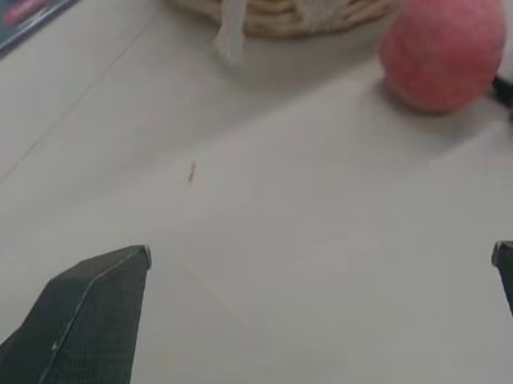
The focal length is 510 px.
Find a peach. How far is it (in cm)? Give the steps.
Position in the image: (444, 39)
Endpoints: (396, 14), (497, 70)
Size in pixels = √((497 − 396)² + (70 − 14)²) = 115 px
Physical size ≈ 5.7 cm
Depth = focal length × physical size ÷ size in pixels = 510 × 5.7 ÷ 115 = 25.3 cm
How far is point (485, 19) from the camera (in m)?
0.24
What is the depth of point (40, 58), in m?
0.35
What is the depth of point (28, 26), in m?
0.35
